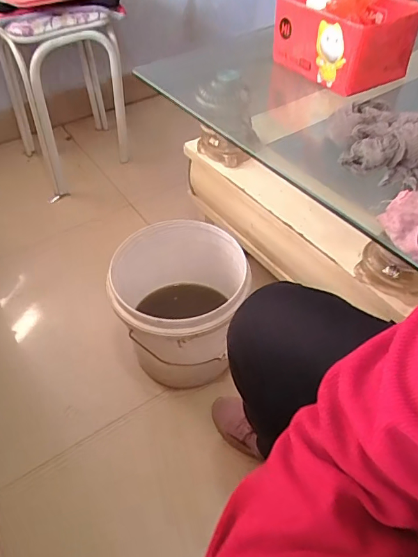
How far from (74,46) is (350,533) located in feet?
4.17

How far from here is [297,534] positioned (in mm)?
293

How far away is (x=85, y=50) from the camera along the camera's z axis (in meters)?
1.25

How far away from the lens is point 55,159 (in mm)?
1402

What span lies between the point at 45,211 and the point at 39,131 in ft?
0.79

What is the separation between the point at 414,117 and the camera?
0.65 m

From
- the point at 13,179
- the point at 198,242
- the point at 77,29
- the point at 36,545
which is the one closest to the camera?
the point at 36,545

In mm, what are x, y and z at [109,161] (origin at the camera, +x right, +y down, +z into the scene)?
(-332, -389, 1477)

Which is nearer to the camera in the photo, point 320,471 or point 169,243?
point 320,471

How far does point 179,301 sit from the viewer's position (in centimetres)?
95.7

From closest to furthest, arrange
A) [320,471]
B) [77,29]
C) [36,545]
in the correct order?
1. [320,471]
2. [36,545]
3. [77,29]

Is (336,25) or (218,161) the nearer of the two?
(336,25)

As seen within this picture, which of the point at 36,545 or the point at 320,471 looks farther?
the point at 36,545

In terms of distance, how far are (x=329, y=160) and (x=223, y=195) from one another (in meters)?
0.27

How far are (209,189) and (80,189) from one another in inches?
20.80

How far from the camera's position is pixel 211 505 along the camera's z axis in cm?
80.7

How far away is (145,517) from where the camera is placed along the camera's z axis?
0.79 metres

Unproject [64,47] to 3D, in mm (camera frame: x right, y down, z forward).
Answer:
(-371, -595, 1141)

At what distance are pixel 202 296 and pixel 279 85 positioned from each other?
514 millimetres

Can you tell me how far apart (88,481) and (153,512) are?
0.14 meters

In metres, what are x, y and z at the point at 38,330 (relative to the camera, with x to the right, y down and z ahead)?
(-0.432, 0.132, 1.123)

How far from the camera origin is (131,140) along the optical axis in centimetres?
152.9

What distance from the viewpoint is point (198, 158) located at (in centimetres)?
102.1
